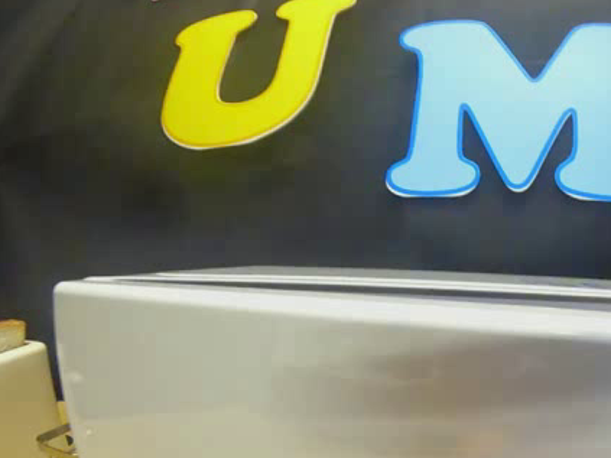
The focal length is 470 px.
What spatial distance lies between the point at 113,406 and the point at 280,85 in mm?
566

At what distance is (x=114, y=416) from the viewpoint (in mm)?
200

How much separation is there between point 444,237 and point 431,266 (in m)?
0.04

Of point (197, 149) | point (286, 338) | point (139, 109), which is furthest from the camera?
point (139, 109)

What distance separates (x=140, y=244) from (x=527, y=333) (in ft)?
2.25

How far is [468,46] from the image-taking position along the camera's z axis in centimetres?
57.3

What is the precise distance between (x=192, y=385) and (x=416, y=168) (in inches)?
18.01

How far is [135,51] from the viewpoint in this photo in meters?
0.82

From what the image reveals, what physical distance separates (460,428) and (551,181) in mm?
469

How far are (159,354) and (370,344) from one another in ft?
0.31

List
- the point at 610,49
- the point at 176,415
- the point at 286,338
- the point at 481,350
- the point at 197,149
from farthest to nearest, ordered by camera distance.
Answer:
the point at 197,149, the point at 610,49, the point at 176,415, the point at 286,338, the point at 481,350

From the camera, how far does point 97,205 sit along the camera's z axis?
765 millimetres

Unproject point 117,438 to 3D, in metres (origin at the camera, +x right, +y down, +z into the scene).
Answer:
(-0.101, 0.105, 0.200)

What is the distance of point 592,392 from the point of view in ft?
0.33

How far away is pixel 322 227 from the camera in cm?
60.2

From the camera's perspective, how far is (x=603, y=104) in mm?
491

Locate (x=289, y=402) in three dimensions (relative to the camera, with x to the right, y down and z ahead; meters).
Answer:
(-0.008, 0.063, 0.146)

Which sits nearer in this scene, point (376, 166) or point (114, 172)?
point (376, 166)

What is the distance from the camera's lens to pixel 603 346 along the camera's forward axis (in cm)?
10.2

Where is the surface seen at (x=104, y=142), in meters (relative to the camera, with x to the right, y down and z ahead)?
(-0.366, -0.192, 0.781)

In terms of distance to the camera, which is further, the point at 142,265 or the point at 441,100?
the point at 142,265

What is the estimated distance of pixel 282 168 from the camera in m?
0.64
